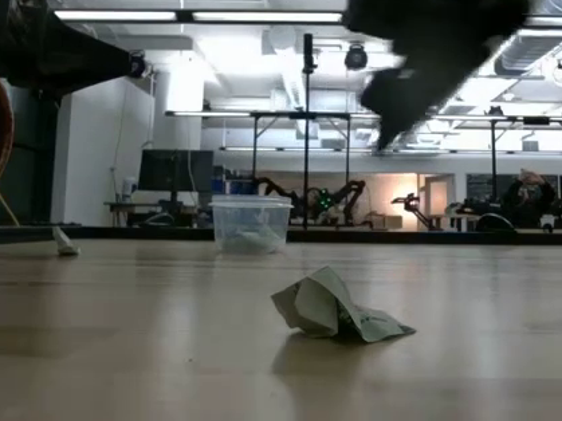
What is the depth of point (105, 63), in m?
0.412
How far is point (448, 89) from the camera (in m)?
0.307
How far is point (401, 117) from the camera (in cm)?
30.2
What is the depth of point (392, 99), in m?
0.382
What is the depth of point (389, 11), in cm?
35.3
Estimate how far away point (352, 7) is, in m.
0.353
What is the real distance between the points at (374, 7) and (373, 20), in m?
0.015
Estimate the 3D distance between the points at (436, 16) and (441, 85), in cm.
4.6
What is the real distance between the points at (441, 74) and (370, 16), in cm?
9.2
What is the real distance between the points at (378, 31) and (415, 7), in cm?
3.8
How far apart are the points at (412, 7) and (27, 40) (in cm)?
31.9
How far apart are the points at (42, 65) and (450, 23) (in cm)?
33.8
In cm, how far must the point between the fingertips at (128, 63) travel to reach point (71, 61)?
5.6
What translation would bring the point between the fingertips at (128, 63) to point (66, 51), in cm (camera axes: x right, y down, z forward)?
-3.5, 0.1, -4.5
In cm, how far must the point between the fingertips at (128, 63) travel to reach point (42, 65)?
7.8
